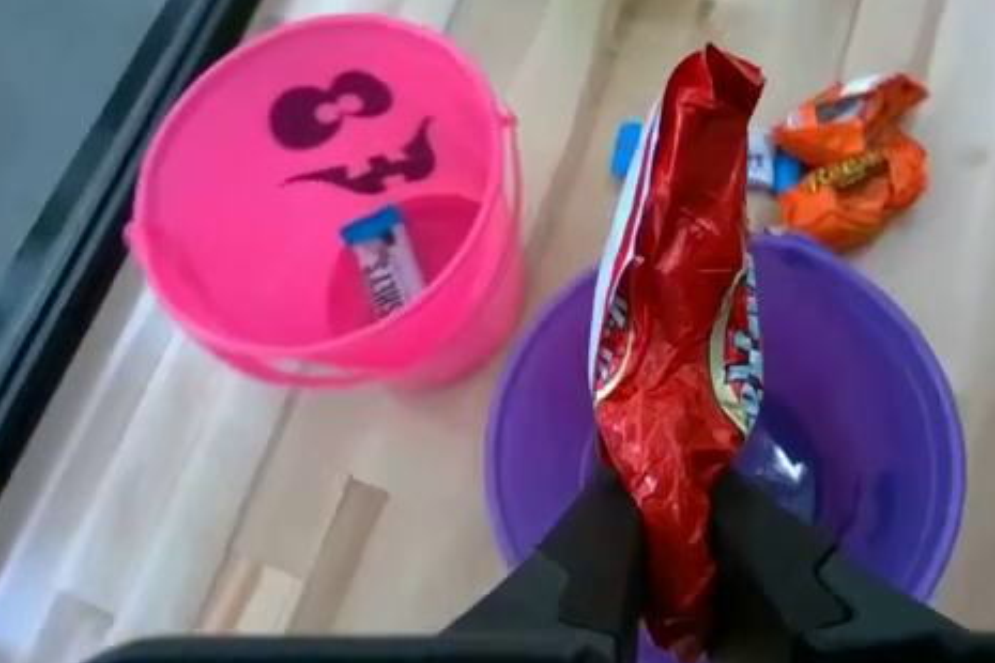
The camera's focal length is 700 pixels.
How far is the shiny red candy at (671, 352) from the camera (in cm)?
9.9
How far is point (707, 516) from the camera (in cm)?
8.9
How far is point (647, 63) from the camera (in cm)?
38.9
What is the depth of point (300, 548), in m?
0.339
